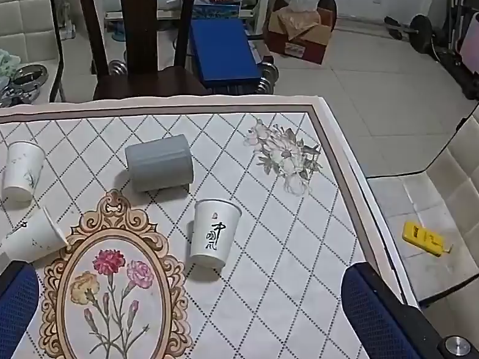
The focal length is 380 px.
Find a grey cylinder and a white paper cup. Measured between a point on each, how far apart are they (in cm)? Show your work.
Grey cylinder: at (156, 163), depth ≈ 52.7 cm
White paper cup: at (217, 218), depth ≈ 47.6 cm
Difference across the image ≈ 10.7 cm
Depth difference = 52.7 - 47.6 = 5.1 cm
Distance = sqrt(difference across the image^2 + depth difference^2) = sqrt(10.7^2 + 5.1^2) = 11.9 cm
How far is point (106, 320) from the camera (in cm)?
42.7
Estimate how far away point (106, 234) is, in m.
0.512
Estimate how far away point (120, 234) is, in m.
0.514
